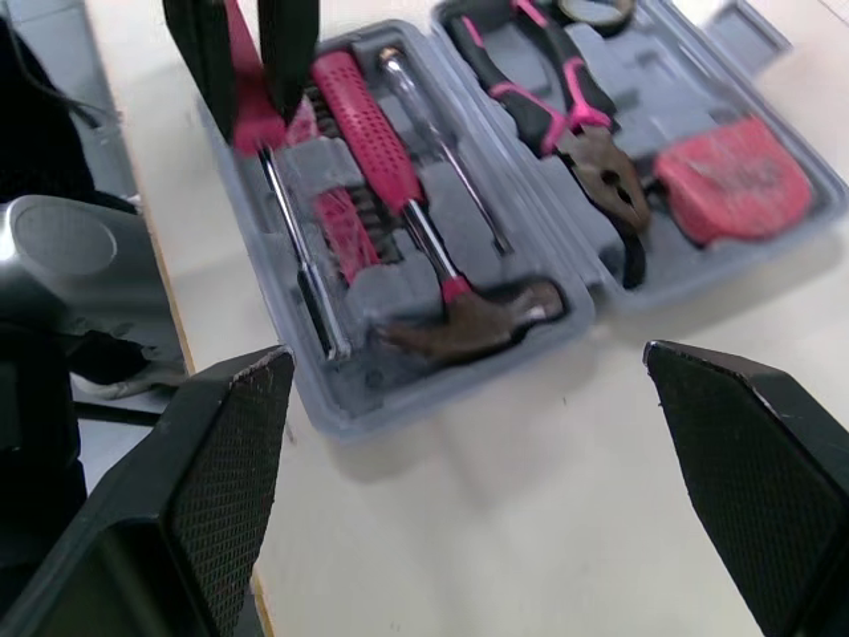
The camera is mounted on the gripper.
(1) Which one is less deep in the scene, the hammer at (466, 319) or the pink-handled screwdriver at (358, 114)?
Solution: hammer
(2) Could you tell me how far apart the hammer at (466, 319) and the thin tester at (445, 146) really are? (Unit: centimeters) Number only.
Solution: 9.5
(3) Give me the direct distance from the pink tape measure at (736, 178) to the pink-handled screwdriver at (358, 114). (Unit: centimeters) Number only.
Solution: 17.5
